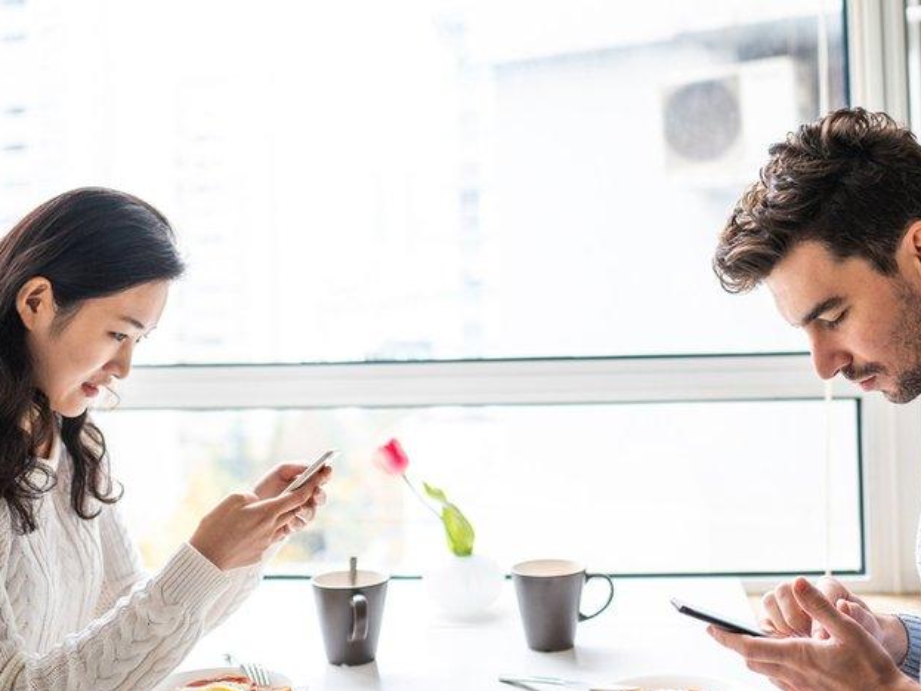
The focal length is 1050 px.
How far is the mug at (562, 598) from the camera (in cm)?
143.3
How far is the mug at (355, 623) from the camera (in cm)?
137.0
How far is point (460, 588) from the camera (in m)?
1.616
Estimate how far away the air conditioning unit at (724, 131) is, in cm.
216.8
